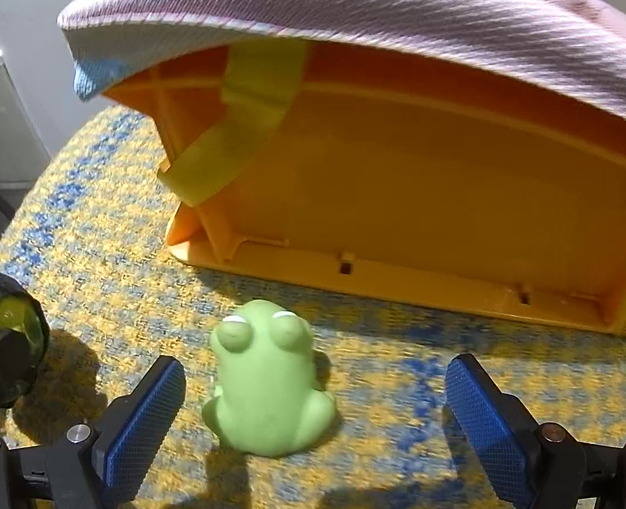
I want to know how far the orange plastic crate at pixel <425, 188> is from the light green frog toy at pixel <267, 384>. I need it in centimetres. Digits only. 8.9
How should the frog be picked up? Close the jaws gently around the sides of its body and lift it straight up.
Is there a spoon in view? No, there is no spoon in view.
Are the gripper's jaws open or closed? Open
